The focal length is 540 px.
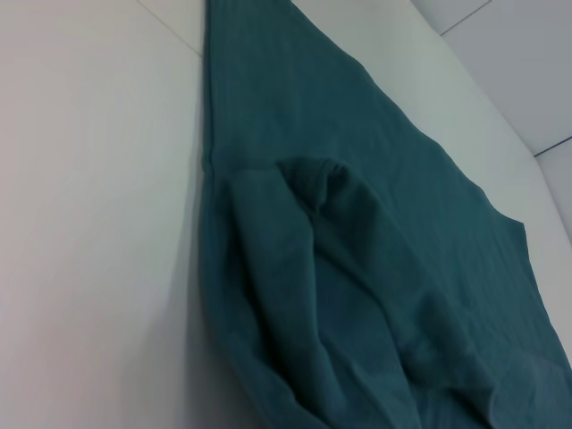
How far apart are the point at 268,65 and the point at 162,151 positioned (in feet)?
0.496

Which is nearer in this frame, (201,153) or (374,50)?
(201,153)

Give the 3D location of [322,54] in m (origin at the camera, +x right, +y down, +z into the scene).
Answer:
(0.035, -0.138, 0.460)

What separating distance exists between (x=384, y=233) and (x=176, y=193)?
111mm

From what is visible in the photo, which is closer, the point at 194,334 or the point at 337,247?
the point at 194,334

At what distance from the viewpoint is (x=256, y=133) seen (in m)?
0.323

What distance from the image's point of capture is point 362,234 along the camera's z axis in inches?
11.24

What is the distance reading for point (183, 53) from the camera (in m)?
0.305

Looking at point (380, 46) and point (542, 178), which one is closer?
point (380, 46)

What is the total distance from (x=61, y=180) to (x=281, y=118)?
182 mm

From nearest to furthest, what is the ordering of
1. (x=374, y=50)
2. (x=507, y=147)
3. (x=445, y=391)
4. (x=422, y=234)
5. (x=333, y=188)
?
(x=333, y=188) → (x=445, y=391) → (x=422, y=234) → (x=374, y=50) → (x=507, y=147)

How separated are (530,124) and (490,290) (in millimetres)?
655

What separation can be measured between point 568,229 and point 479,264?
592 millimetres

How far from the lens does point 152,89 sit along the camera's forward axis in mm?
269

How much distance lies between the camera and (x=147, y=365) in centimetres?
19.7

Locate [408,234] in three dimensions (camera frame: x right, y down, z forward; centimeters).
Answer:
(10.2, 1.3, 43.2)

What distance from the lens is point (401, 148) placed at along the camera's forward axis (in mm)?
512

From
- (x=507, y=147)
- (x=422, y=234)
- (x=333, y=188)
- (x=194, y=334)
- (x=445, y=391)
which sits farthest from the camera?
(x=507, y=147)

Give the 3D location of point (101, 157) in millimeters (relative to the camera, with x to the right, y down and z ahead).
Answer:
(-73, -25, 223)

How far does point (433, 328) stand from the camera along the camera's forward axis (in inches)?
12.62

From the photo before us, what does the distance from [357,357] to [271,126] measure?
14.9 cm

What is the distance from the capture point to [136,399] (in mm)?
187

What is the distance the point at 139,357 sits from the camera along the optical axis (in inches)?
7.69
